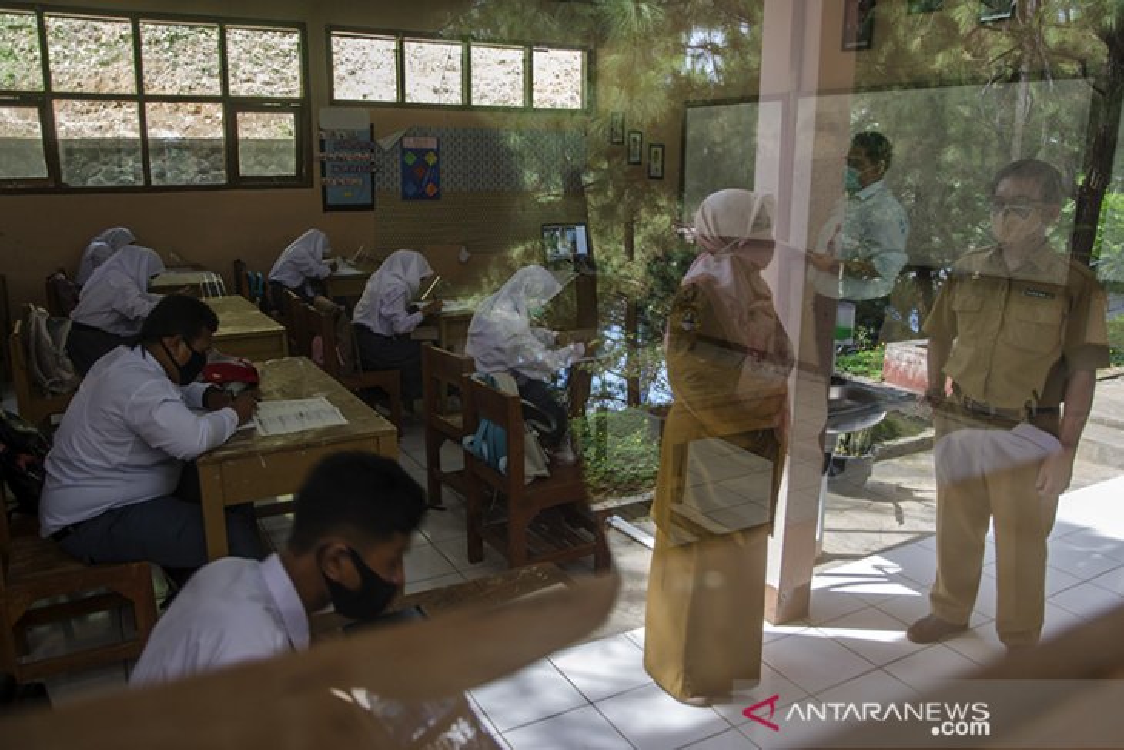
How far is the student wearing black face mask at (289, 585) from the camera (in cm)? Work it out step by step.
Edge pixels: (136, 685), (391, 458)
Actual span ~ 32.7 cm
Span in the image = sqrt((391 - 136)**2 + (685 - 458)**2) = 341 px
Focal length ~ 870 px
Distance from the camera = focal length * actual span / span in the image = 870 * 32.7 / 341 = 83.4 cm
